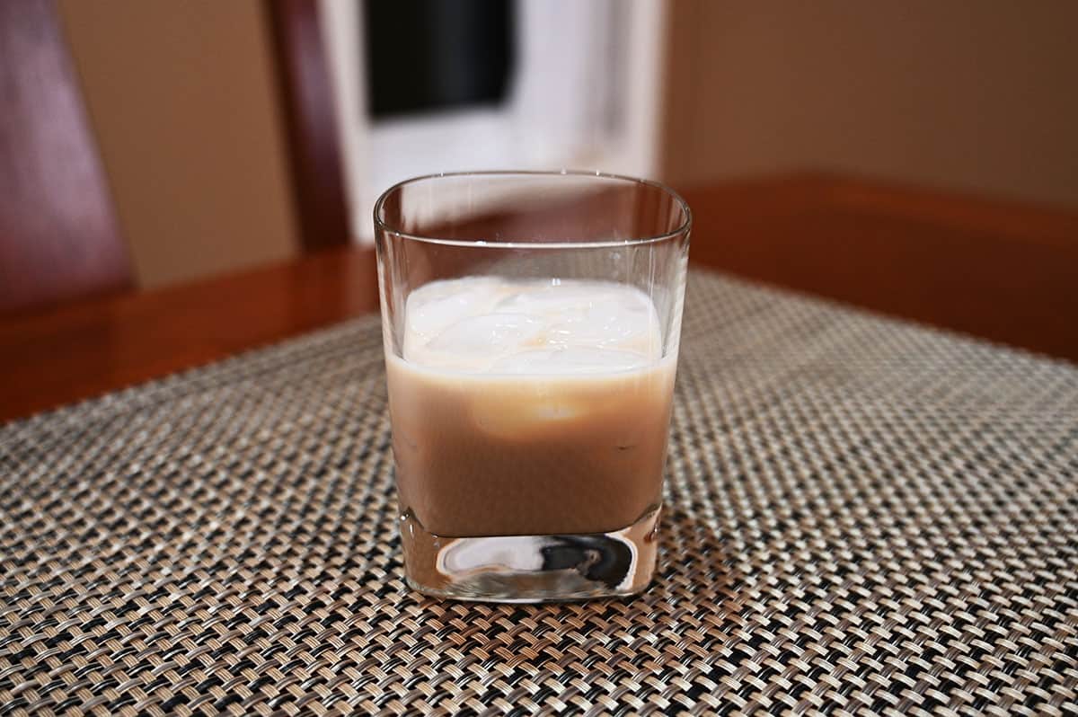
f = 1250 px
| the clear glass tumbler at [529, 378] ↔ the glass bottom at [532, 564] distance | 2 in |
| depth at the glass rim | 11 in |
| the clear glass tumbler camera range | 12 in |
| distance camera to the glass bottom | 12 in |
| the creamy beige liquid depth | 12 in |
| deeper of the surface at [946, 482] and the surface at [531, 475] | the surface at [946, 482] |
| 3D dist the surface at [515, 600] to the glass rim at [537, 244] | 4 in |
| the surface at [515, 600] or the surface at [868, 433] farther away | the surface at [868, 433] |
